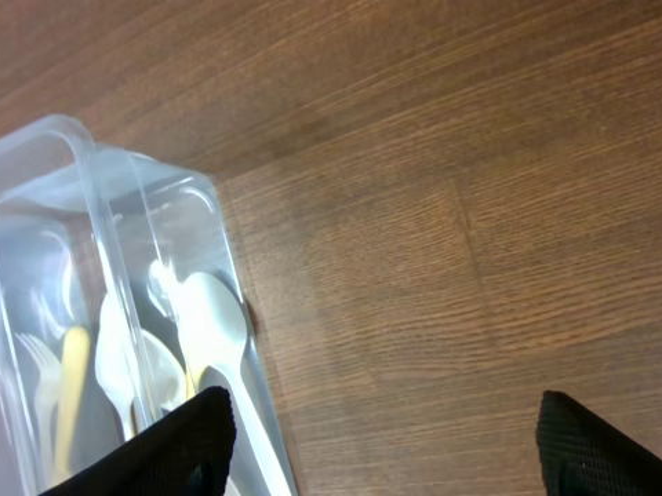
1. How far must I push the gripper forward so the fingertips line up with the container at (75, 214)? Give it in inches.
Something like 8.9 inches.
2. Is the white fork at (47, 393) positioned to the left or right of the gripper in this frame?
That's left.
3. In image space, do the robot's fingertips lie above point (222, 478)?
Yes.
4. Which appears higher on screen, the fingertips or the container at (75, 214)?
The container at (75, 214) is higher in the image.
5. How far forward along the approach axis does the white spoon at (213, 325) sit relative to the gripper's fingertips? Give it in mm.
161 millimeters.
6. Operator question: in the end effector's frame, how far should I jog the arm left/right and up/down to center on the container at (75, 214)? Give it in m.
Go 0.225 meters left and 0.040 meters down.
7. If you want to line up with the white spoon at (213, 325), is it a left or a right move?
Left, no doubt.
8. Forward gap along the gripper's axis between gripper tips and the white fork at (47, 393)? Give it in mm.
188 millimeters in the pointing direction.
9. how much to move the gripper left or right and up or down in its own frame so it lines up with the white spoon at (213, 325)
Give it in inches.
Move 4.3 inches left and 3.5 inches down.
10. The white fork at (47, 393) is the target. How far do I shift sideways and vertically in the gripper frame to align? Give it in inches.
Go 10.2 inches left and 6.8 inches down.
